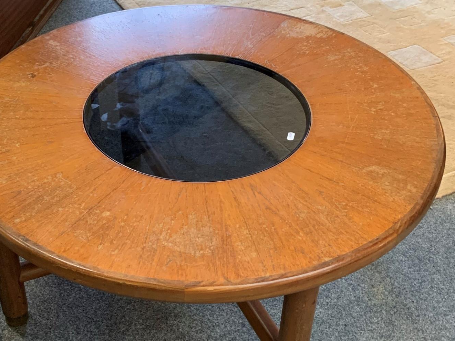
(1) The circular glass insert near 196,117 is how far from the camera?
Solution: approx. 1.902 m
